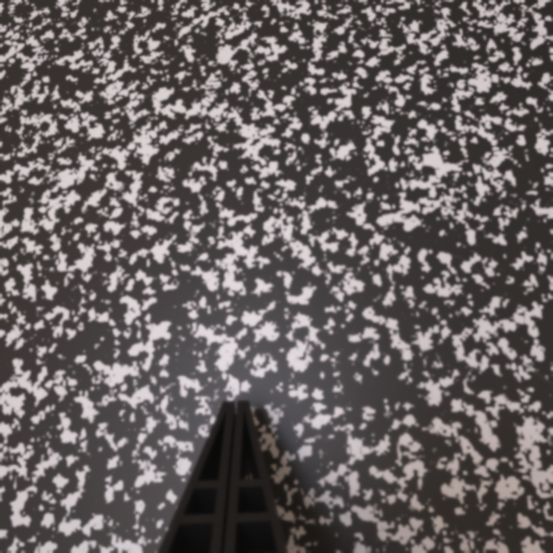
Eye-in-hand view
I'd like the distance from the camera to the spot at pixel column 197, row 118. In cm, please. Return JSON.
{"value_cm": 15.9}
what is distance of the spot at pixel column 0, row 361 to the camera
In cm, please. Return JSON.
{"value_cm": 14.1}
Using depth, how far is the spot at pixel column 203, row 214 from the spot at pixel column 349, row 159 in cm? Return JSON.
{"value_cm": 4.8}
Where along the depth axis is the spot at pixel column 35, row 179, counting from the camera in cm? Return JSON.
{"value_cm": 15.9}
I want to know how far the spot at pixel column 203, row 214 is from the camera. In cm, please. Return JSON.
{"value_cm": 14.8}
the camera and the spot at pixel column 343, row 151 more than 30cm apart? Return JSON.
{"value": false}
